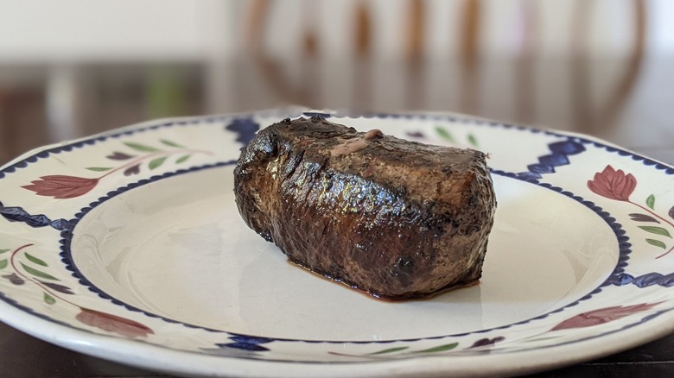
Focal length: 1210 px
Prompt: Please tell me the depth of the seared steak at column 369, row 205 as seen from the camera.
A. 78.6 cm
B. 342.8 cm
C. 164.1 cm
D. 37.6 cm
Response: D

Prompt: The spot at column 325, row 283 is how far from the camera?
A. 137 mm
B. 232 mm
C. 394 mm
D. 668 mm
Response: C

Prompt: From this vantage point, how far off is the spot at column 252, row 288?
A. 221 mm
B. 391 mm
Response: B

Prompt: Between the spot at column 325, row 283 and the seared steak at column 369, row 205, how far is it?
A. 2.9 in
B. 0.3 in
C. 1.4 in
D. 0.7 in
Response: C

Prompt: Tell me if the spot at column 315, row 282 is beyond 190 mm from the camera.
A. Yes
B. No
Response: A

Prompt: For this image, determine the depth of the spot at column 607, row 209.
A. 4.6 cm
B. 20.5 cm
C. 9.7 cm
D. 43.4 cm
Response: D

